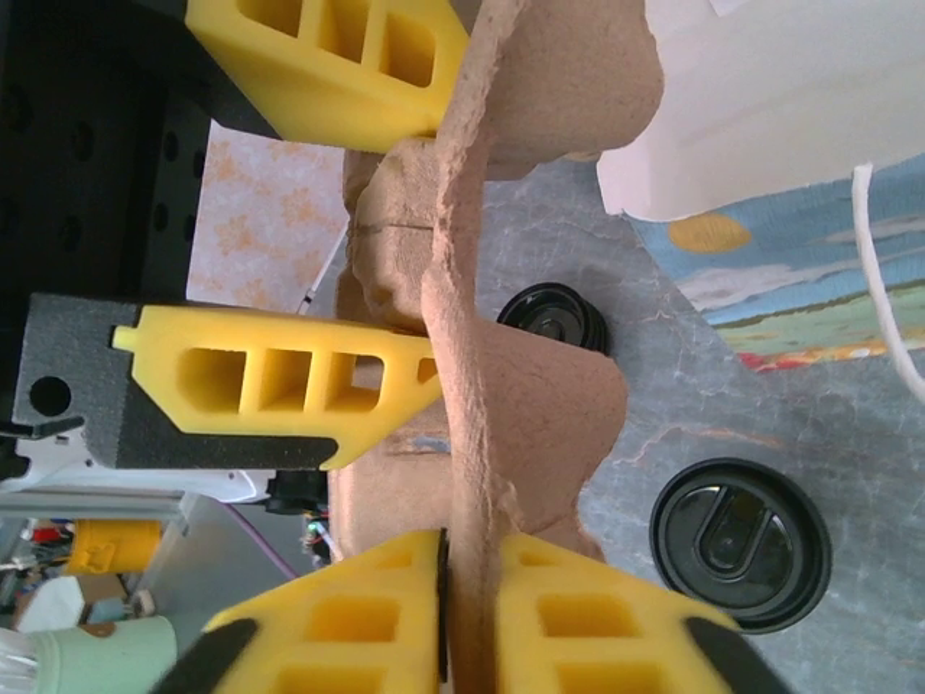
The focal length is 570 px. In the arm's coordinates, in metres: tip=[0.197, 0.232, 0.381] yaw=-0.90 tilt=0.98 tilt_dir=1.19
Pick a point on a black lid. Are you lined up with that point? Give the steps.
Black lid: at (737, 534)
Going straight down, the gripper lands at: (764, 550)
Gap right in the image: about -0.012 m
Gap up in the image: about 0.008 m
Image right, in the arm's axes = (cos(yaw), sin(yaw)) = (cos(-0.90), sin(-0.90)) = (0.622, -0.783)
Image up, in the arm's axes = (-sin(yaw), cos(yaw)) = (0.783, 0.622)
Move = gap right * image right + gap up * image up = -0.012 * (0.622, -0.783) + 0.008 * (0.783, 0.622) = (-0.001, 0.014) m
New position = tip + move = (0.197, 0.232) + (-0.001, 0.014) = (0.196, 0.246) m
Distance to move = sqrt((-0.001)^2 + 0.014^2) = 0.014 m
Lined up (within 0.02 m)? 0.014 < 0.02, so yes
